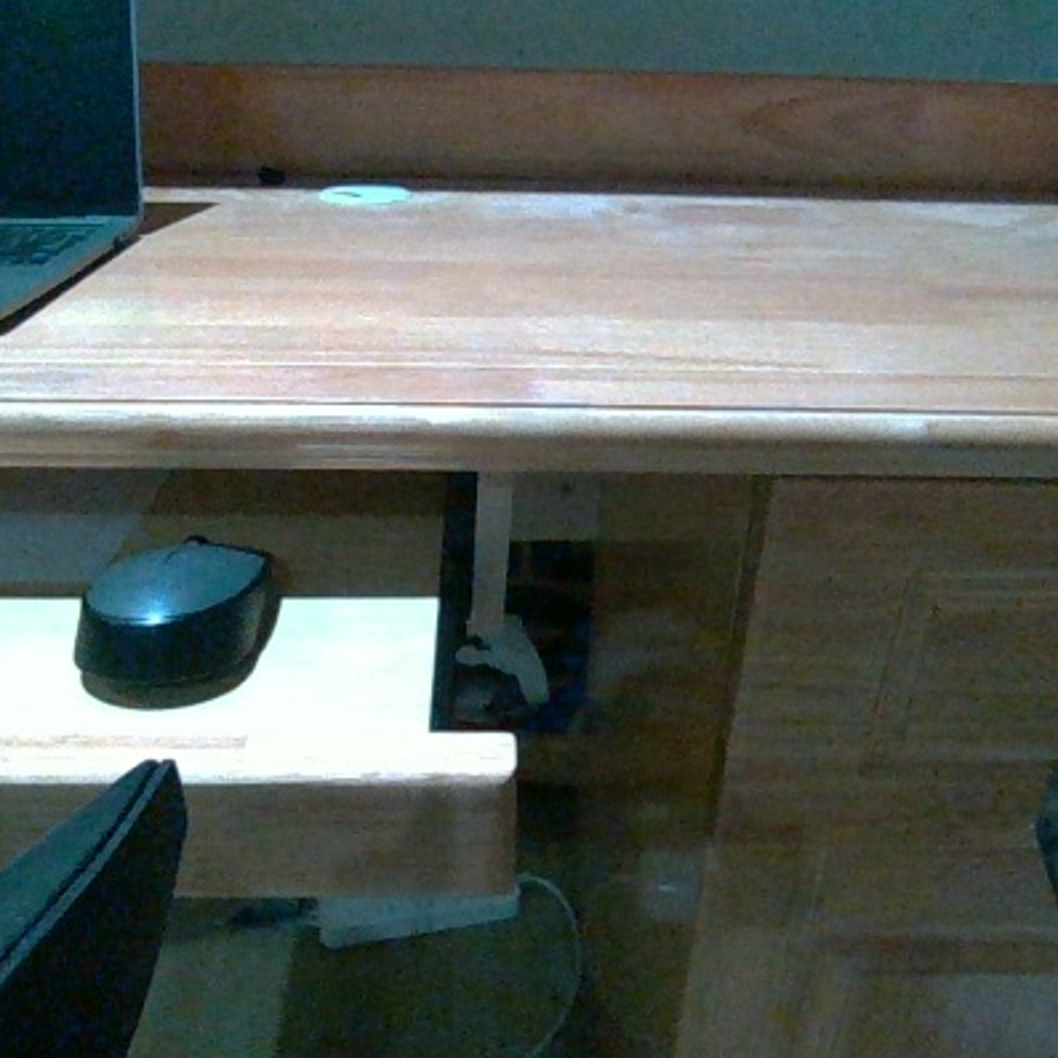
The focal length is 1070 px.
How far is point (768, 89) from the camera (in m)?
0.766
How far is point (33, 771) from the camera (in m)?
0.260
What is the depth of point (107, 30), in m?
0.547
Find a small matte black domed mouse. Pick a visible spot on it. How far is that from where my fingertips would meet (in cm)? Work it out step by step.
Where the fingertips would meet: at (585, 795), depth ~ 10.0 cm
Small matte black domed mouse: at (171, 616), depth ~ 34.6 cm
Forward = object depth - fingertip depth = 34.6 - 10.0 = 24.6 cm
Right of the fingertips ~ -11.6 cm
Down from the fingertips ~ -0.3 cm
Distance = sqrt(forward**2 + right**2 + down**2) = sqrt(24.6**2 + (-11.6)**2 + (-0.3)**2) = 27.2 cm
